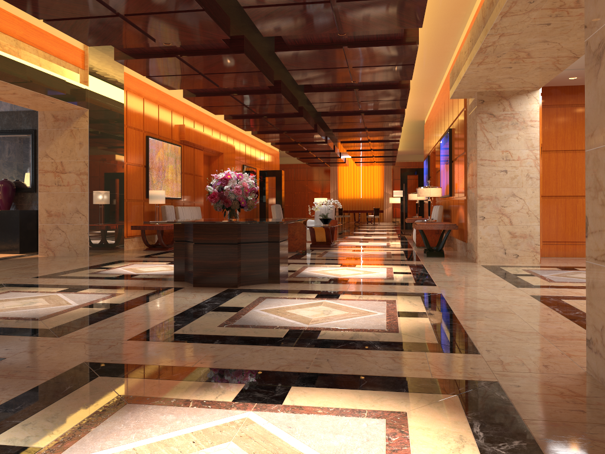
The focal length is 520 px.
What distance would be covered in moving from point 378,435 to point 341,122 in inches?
511

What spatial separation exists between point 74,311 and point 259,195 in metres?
17.8

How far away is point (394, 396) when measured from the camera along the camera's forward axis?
8.08ft

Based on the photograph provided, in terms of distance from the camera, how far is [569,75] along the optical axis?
8.17 m

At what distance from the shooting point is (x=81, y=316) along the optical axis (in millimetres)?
4319

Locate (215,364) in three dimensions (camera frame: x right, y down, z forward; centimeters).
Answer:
(-49, 90, 298)

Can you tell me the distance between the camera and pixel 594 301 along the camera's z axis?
2.73 metres

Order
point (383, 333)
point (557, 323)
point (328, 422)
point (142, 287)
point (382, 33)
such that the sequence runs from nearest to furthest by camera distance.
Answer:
1. point (328, 422)
2. point (383, 333)
3. point (557, 323)
4. point (142, 287)
5. point (382, 33)

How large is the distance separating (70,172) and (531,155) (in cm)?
810

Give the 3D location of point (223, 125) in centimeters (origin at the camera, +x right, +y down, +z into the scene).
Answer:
(-272, -277, 1807)

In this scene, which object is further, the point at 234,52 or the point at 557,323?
the point at 234,52

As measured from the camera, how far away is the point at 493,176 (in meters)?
8.31

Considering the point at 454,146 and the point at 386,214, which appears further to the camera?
the point at 386,214

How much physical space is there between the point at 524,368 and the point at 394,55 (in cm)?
627

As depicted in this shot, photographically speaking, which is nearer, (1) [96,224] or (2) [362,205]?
(1) [96,224]

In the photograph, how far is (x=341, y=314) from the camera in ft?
14.4

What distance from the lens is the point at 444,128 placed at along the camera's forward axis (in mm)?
12715

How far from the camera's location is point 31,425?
2145 mm

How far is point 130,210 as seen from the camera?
11428mm

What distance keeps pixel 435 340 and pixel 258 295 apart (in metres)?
2.24

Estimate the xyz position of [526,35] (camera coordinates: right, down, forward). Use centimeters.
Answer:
(241, -183, 563)

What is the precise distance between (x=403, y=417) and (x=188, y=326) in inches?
85.1

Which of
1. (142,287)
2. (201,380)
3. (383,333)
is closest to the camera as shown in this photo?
(201,380)
